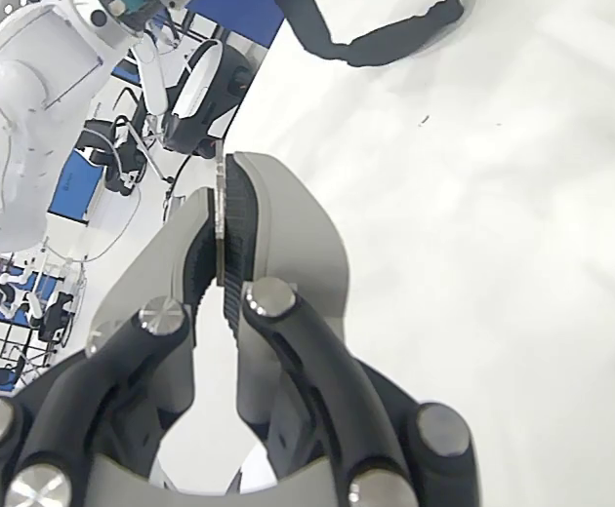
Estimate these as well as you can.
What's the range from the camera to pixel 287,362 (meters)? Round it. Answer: 0.08 meters
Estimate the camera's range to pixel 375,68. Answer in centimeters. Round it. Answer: 50 centimeters
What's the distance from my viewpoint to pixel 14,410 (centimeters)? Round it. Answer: 7 centimeters
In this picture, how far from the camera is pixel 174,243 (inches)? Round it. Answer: 4 inches
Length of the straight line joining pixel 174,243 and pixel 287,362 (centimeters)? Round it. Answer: 4 centimeters
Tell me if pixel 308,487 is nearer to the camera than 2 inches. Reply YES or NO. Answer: NO
